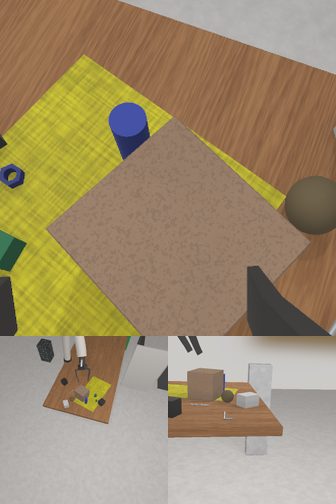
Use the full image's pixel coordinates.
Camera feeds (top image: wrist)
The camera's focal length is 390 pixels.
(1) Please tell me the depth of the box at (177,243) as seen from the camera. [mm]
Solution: Looks like 199 millimeters.
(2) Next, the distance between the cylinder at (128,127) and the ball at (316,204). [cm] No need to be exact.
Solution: Roughly 13 centimeters.
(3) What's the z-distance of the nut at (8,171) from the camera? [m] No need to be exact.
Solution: Looks like 0.31 meters.
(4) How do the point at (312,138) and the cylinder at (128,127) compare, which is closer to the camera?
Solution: Closer: the cylinder at (128,127)
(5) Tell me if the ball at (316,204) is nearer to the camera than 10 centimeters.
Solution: nope
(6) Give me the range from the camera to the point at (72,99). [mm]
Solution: 341 millimeters from the camera.
